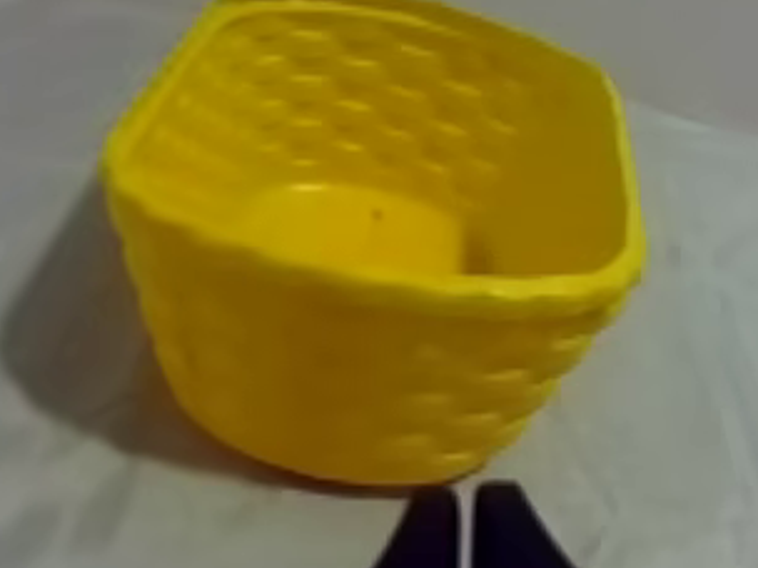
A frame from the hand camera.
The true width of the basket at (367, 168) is 17.7 cm.
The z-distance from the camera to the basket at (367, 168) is 51.0 cm.
